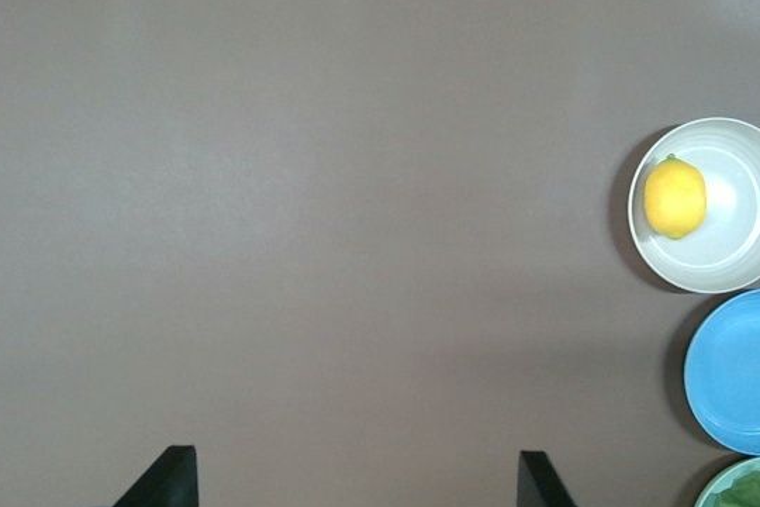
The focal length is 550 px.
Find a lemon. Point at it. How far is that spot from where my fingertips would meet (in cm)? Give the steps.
Where the fingertips would meet: at (358, 477), depth ≈ 16.4 cm
Lemon: at (674, 186), depth ≈ 57.4 cm
Forward = object depth - fingertip depth = 57.4 - 16.4 = 41.0 cm
Right of the fingertips ≈ 30.9 cm
Down from the fingertips ≈ -15.1 cm
Distance = sqrt(forward^2 + right^2 + down^2) = sqrt(41.0^2 + 30.9^2 + (-15.1)^2) = 53.5 cm
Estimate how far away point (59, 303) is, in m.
0.621
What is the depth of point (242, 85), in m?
0.612
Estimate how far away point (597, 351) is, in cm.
64.3
